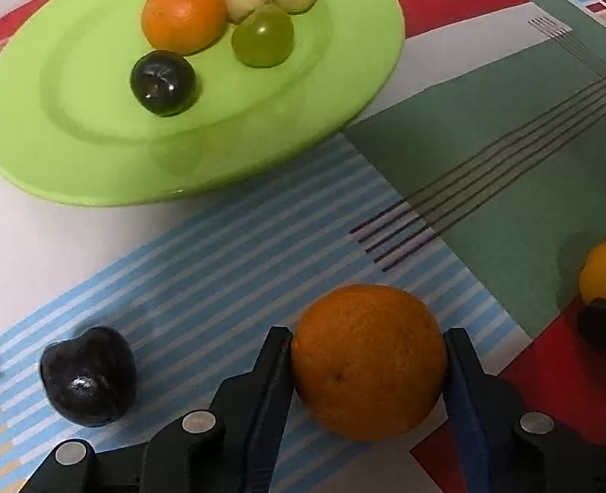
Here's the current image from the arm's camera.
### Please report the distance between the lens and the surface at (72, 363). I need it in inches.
4.2

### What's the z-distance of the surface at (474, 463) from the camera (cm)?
7.2

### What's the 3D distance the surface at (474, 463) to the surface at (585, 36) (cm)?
27.2

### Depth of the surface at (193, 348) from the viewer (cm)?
13.4

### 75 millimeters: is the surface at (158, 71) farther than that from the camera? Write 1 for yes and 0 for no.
1

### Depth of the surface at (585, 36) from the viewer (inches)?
8.6

